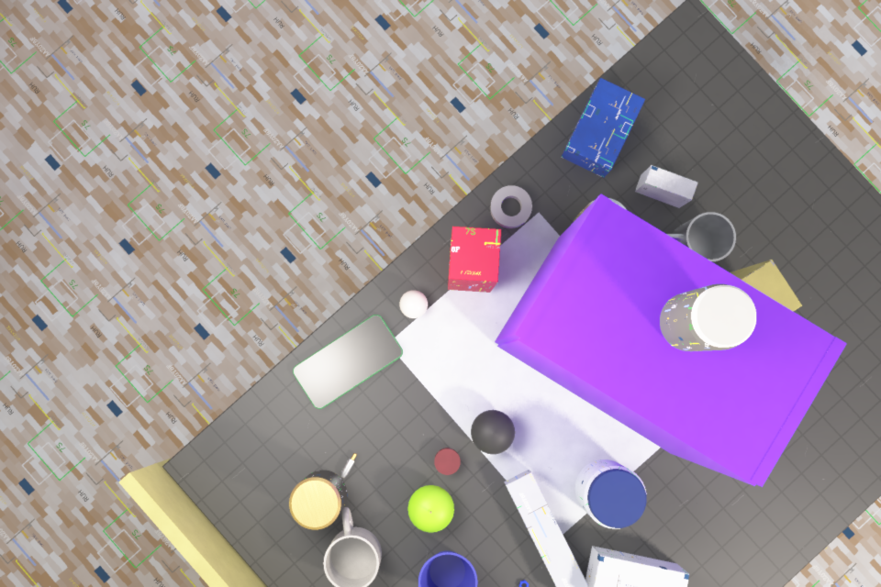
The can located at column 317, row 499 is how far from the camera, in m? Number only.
1.46
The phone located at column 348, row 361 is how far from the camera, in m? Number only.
1.58
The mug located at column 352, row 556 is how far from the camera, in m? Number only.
1.56
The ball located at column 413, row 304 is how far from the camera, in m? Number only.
1.55
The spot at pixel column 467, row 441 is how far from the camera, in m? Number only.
1.58
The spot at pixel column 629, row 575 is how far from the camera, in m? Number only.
1.49
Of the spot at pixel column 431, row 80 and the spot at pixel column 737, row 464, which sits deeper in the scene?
spot at pixel column 431, row 80
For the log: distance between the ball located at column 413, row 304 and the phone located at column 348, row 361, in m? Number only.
0.14
